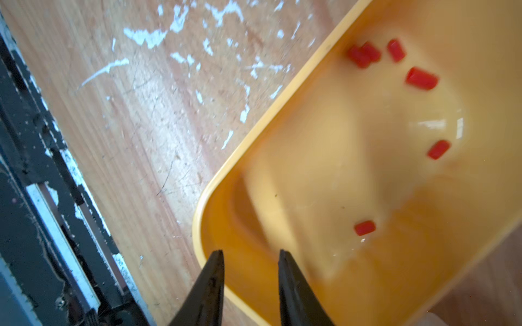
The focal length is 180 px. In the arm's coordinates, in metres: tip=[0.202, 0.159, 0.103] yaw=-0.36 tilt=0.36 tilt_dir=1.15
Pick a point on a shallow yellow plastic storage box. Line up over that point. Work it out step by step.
Shallow yellow plastic storage box: at (330, 165)
Going straight down, the gripper lands at: (255, 204)
Offset right in the picture ~ 0.075 m
Offset up in the picture ~ 0.038 m
Picture right, in the arm's axes = (cos(yaw), sin(yaw)) = (cos(-0.36), sin(-0.36)) = (0.936, -0.352)
Picture up, in the arm's axes = (-sin(yaw), cos(yaw)) = (0.352, 0.936)
Move = offset right * picture right + offset up * picture up = 0.075 * (0.936, -0.352) + 0.038 * (0.352, 0.936) = (0.084, 0.009) m
New position = tip + move = (0.202, 0.159) + (0.084, 0.009) = (0.286, 0.168) m
Length of the move = sqrt(0.084**2 + 0.009**2) = 0.084 m
Lined up before the move (within 0.02 m)? 0.084 >= 0.02, so no
